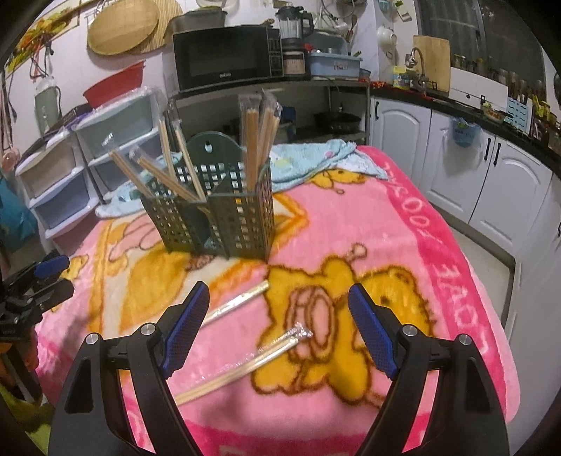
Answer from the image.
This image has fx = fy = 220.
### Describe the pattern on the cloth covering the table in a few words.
Large yellow flowers on pink

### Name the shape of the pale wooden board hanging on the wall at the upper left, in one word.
Round

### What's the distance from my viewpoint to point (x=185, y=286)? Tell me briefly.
Estimated at 26.8 centimeters.

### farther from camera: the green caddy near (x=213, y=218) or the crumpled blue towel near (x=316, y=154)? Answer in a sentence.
The crumpled blue towel is further away.

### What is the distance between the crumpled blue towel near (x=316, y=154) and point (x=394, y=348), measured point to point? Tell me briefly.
approx 51.8 centimeters

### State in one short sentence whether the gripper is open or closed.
The gripper is open.

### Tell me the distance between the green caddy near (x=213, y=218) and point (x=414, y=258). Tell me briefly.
Best guess: 28.2 centimeters.

